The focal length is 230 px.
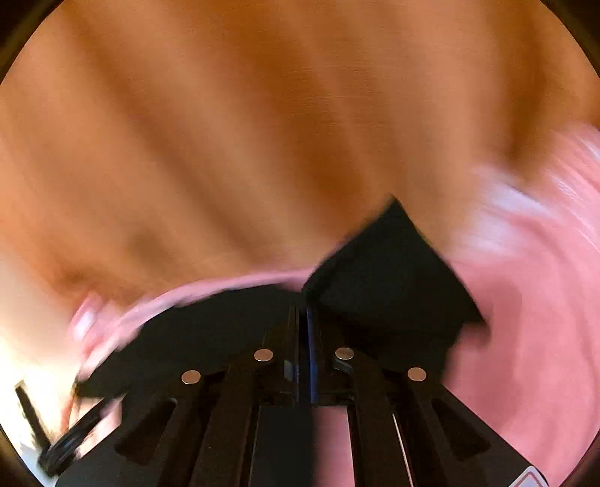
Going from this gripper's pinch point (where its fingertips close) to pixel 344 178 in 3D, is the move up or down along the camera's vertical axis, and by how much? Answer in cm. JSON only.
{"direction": "up", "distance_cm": 10.6}

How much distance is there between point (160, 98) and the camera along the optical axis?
149mm

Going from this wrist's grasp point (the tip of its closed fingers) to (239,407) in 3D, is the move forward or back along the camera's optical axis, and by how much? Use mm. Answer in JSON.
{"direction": "back", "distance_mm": 76}

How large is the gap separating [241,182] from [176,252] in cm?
17.7

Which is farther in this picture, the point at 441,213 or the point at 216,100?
the point at 441,213

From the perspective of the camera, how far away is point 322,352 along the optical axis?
0.081 m

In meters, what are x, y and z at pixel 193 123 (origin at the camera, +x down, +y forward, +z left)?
(-0.118, 0.172, 0.099)

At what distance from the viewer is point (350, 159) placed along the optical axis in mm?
193

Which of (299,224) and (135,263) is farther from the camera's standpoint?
(135,263)

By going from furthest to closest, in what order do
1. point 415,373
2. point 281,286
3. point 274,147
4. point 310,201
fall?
point 281,286, point 310,201, point 274,147, point 415,373

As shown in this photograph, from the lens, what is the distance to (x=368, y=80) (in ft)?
0.451

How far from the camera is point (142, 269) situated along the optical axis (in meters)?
0.340

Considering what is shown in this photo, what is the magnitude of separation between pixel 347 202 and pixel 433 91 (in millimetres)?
144

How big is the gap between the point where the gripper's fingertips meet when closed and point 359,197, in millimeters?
143

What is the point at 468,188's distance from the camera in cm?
19.8

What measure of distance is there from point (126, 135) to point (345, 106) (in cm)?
22.4

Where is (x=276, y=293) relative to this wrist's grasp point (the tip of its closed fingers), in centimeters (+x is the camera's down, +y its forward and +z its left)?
(1.6, 15.2, 3.1)

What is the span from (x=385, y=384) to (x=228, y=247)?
0.268m

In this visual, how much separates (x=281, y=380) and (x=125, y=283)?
434mm

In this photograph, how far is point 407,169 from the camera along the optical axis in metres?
0.189

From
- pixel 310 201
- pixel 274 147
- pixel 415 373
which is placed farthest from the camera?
pixel 310 201

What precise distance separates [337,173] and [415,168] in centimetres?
7.5

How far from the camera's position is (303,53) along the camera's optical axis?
13.1 cm

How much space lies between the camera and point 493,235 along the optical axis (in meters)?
0.208

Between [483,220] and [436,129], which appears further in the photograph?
[483,220]

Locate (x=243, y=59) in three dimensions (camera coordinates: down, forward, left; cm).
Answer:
(-15.6, 13.6, 4.7)

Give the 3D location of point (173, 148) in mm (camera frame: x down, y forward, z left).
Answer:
(-105, 193, 130)
